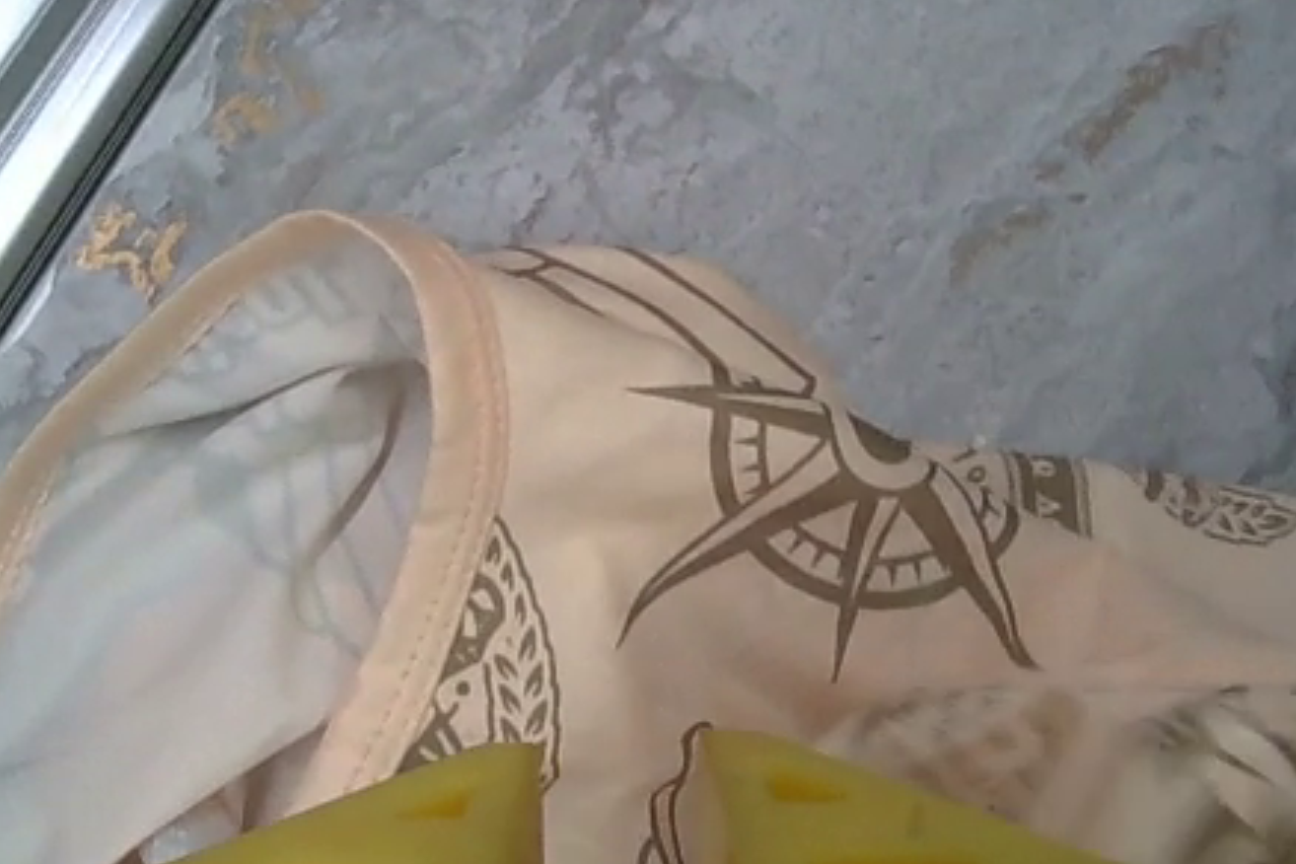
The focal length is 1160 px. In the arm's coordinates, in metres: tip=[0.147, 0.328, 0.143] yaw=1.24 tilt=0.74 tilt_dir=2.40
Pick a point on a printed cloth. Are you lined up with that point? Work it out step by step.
Printed cloth: pixel (841, 501)
Going straight down, the gripper lands at: (397, 707)
Error right in the picture ~ 0.076 m
Error up in the picture ~ 0.034 m
Picture right, in the arm's axes = (cos(yaw), sin(yaw)) = (cos(1.24), sin(1.24)) = (0.325, 0.946)
Picture up, in the arm's axes = (-sin(yaw), cos(yaw)) = (-0.946, 0.325)
Move = error right * picture right + error up * picture up = 0.076 * (0.325, 0.946) + 0.034 * (-0.946, 0.325) = (-0.007, 0.083) m
Goal = tip + move = (0.147, 0.328) + (-0.007, 0.083) = (0.140, 0.411) m
Length of the move = sqrt((-0.007)**2 + 0.083**2) = 0.083 m
Lined up (within 0.02 m)? 0.083 >= 0.02, so no
